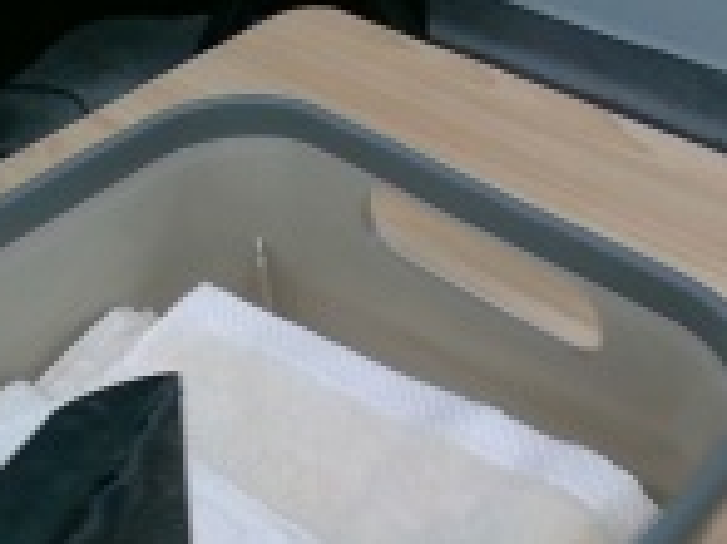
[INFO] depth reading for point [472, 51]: 1635 mm
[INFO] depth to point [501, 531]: 224 mm
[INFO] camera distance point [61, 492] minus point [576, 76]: -1475 mm
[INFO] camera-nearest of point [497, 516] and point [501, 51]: point [497, 516]
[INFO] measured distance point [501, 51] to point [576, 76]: 129 mm
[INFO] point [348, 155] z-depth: 308 mm
